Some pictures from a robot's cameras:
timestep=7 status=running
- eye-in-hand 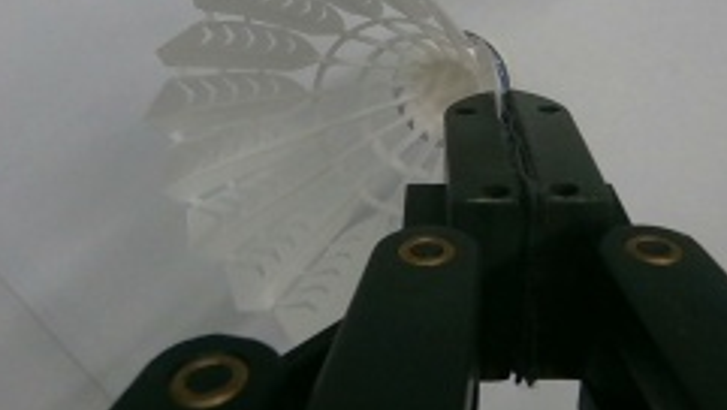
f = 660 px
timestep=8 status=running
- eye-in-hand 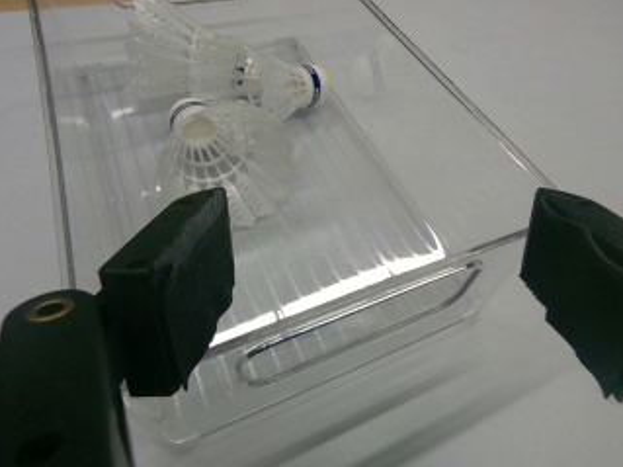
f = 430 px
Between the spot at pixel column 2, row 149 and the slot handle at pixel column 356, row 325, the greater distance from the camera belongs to the spot at pixel column 2, row 149.
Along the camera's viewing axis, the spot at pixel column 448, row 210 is twenty-four centimetres out.
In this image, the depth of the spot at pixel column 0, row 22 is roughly thirty-two centimetres.
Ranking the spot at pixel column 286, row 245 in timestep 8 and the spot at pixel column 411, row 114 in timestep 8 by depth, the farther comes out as the spot at pixel column 411, row 114 in timestep 8.
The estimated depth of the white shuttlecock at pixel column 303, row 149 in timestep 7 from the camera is fifteen centimetres.
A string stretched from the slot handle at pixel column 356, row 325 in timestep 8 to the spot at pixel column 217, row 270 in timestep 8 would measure eleven centimetres.
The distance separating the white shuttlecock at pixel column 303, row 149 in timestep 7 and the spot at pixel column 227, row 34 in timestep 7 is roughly three centimetres.
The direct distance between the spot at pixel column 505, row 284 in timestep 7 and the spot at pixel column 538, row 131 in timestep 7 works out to three centimetres.
